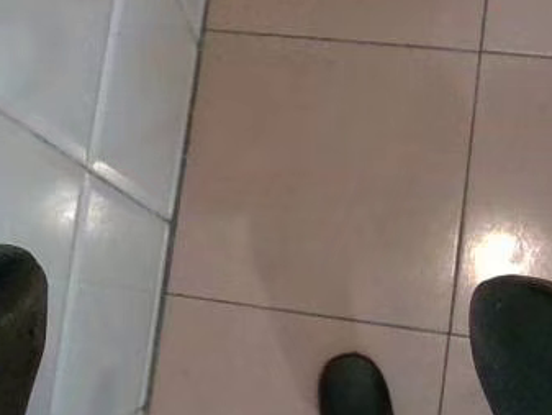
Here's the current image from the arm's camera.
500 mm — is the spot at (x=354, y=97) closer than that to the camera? no
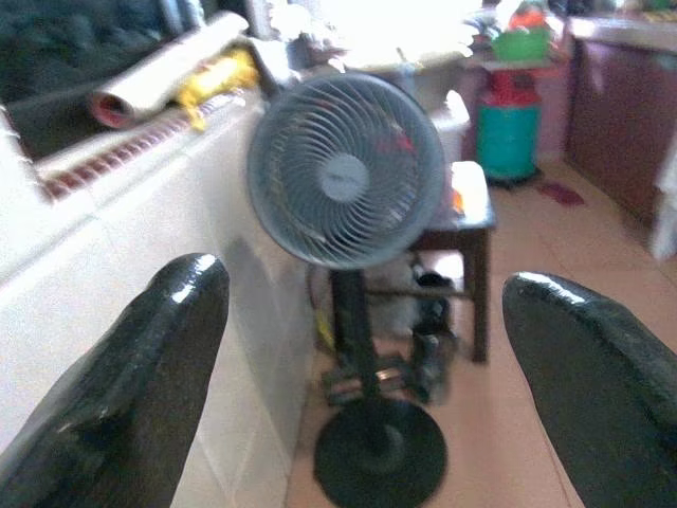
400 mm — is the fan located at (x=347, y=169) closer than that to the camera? no
